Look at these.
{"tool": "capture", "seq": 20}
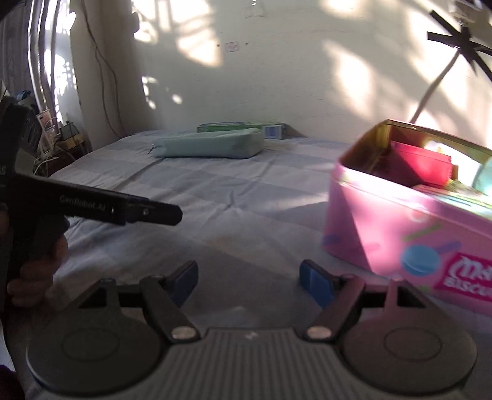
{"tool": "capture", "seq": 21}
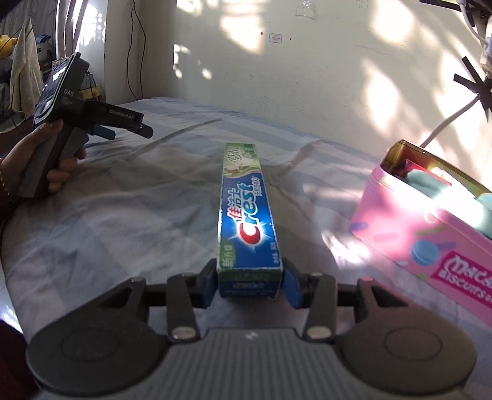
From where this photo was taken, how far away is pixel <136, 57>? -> From the lens, pixel <136, 57> is about 644 millimeters away.
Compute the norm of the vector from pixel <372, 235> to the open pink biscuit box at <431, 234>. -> The straight-line distance between pixel <372, 235> and the open pink biscuit box at <431, 234> is 58 millimeters.
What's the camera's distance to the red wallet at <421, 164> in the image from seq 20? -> In camera coordinates, the red wallet at <421, 164> in the image from seq 20 has a depth of 229 millimeters.
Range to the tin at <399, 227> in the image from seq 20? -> The camera sees the tin at <399, 227> in the image from seq 20 at a depth of 119 millimeters.
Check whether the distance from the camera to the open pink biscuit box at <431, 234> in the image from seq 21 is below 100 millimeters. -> no
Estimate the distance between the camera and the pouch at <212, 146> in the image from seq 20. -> The pouch at <212, 146> in the image from seq 20 has a depth from the camera of 363 millimeters.
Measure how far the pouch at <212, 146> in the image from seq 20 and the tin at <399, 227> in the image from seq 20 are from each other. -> distance from the pouch at <212, 146> in the image from seq 20 to the tin at <399, 227> in the image from seq 20 is roughly 311 millimeters
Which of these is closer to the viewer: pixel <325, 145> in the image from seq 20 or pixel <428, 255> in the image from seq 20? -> Of the two, pixel <325, 145> in the image from seq 20 and pixel <428, 255> in the image from seq 20, the one nearest the camera is pixel <428, 255> in the image from seq 20.
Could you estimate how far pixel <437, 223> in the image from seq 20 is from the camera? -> The range from the camera to pixel <437, 223> in the image from seq 20 is 100 millimeters.
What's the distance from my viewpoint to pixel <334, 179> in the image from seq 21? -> The photo places pixel <334, 179> in the image from seq 21 at a depth of 308 millimeters.
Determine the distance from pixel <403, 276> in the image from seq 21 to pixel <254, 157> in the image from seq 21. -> The 3D distance between pixel <403, 276> in the image from seq 21 and pixel <254, 157> in the image from seq 21 comes to 183 millimeters.
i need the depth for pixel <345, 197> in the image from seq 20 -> Looking through the camera, pixel <345, 197> in the image from seq 20 is about 139 millimeters away.
